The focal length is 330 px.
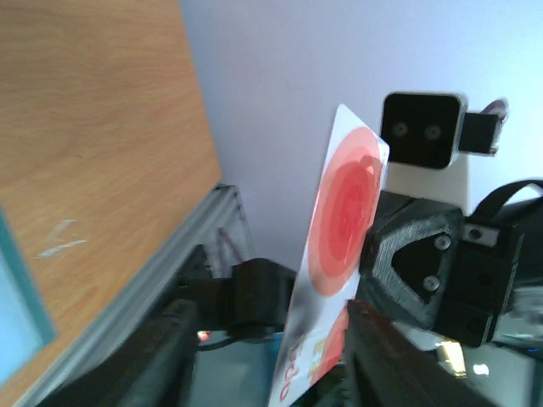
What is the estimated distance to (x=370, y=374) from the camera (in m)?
0.081

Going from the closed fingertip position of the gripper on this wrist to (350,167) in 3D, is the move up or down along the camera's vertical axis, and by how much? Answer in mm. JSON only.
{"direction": "up", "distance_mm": 44}

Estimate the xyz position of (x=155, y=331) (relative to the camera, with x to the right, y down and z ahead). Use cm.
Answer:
(-2.6, 3.0, 7.6)

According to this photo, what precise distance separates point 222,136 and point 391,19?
1.133 ft

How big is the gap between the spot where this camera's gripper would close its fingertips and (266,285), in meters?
0.270

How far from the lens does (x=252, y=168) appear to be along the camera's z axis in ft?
2.158

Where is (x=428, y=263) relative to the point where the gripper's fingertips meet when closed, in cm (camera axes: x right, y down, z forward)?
(7.9, -0.3, 6.9)

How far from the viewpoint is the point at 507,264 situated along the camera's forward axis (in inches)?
6.58

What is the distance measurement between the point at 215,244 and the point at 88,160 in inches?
11.19

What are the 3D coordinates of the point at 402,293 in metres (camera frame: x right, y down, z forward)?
(0.058, 0.040, 0.144)

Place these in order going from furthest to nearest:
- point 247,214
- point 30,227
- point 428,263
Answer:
point 247,214 → point 30,227 → point 428,263

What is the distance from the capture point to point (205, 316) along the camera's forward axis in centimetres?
37.8

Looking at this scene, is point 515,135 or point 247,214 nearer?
point 515,135

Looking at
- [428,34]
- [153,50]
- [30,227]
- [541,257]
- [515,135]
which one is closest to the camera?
[541,257]

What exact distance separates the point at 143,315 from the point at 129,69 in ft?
0.905

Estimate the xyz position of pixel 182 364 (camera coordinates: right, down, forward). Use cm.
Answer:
(-2.2, 4.1, 8.3)

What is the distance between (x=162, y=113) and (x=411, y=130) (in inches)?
13.34

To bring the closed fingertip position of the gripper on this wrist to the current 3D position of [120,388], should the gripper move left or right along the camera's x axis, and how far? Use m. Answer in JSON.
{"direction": "left", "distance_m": 0.028}

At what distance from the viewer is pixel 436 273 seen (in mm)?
163

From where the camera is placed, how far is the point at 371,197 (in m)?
0.120

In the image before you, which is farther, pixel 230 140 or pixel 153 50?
pixel 230 140

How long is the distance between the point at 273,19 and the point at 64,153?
41.5 cm

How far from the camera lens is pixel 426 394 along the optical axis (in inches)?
2.27

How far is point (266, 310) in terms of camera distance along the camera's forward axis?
0.345m

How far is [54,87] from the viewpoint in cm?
27.2

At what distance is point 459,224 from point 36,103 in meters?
0.302

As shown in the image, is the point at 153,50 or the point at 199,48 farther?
the point at 199,48
